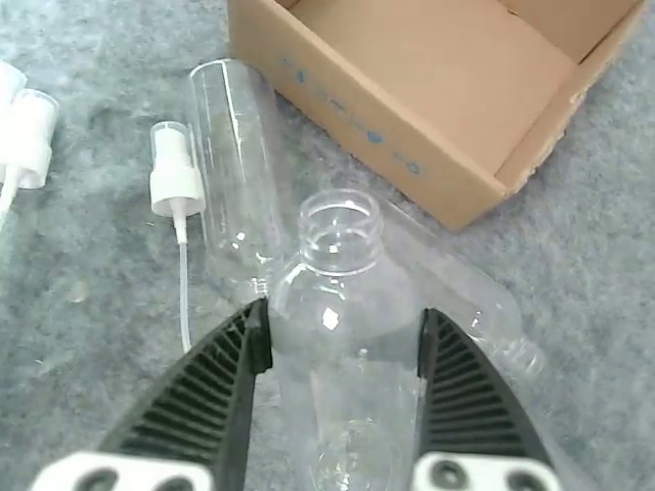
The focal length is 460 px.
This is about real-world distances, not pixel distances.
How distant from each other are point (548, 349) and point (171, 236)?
0.632 ft

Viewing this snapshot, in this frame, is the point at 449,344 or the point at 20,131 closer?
the point at 449,344

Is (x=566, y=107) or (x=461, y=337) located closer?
(x=461, y=337)

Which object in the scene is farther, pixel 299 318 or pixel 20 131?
pixel 20 131

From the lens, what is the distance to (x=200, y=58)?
0.818 ft

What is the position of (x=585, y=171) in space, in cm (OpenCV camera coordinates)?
(14.4, -4.3, 26.7)

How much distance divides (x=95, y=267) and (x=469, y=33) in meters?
0.245

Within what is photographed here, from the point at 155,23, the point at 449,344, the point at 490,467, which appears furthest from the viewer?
the point at 155,23

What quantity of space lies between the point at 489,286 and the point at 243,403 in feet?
0.547

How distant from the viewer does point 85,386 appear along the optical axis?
7.66 inches

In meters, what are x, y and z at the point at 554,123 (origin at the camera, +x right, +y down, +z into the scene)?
(0.102, -0.058, 0.218)

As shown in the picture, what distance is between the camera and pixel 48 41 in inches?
9.42

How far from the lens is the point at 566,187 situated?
262mm

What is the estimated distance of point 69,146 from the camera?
223mm

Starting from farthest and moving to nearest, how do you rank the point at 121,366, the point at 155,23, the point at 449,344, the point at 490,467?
1. the point at 155,23
2. the point at 121,366
3. the point at 449,344
4. the point at 490,467

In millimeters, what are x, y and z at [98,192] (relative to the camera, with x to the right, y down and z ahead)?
(-112, -25, 218)

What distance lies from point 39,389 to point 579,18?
13.19 inches

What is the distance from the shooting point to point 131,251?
0.213m

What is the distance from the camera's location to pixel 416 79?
26.5cm

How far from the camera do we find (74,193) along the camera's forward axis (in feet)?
0.711

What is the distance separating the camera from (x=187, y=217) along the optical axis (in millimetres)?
221

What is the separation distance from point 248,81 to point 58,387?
6.36 inches

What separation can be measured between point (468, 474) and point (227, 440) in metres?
0.043
